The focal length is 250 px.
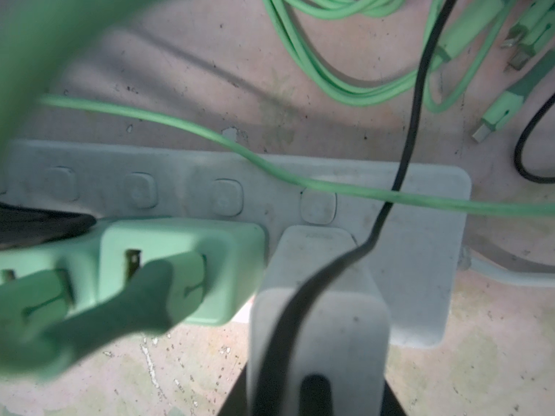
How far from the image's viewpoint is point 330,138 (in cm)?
12.8

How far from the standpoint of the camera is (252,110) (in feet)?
0.45

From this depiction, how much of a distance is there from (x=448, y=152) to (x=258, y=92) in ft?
0.33

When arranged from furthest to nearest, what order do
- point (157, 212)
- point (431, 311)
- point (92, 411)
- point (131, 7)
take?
point (92, 411), point (131, 7), point (157, 212), point (431, 311)

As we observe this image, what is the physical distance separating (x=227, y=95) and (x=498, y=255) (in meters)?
0.16

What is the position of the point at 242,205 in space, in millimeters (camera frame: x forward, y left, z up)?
(110, 15, 1)

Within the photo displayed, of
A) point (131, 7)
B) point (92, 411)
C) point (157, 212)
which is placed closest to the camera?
point (157, 212)

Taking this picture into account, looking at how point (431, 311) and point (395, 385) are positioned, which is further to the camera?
point (395, 385)

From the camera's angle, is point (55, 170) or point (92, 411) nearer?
point (55, 170)

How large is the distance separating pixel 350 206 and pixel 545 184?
0.10m

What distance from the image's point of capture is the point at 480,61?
4.16 inches

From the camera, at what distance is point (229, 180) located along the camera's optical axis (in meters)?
0.11

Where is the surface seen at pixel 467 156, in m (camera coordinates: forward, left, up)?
(0.113, -0.095, 0.024)

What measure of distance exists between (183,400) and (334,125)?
202 mm

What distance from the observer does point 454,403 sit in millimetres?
133

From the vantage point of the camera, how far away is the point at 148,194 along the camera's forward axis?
120 millimetres

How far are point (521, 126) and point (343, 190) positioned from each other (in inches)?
3.73

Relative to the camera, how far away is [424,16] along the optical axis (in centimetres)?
11.0

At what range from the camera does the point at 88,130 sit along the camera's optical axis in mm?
163

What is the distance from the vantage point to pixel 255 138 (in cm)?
13.8

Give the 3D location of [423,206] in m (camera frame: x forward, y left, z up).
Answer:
(0.091, -0.058, 0.001)

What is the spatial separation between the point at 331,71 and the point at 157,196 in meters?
0.10

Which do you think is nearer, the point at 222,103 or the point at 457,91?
the point at 457,91
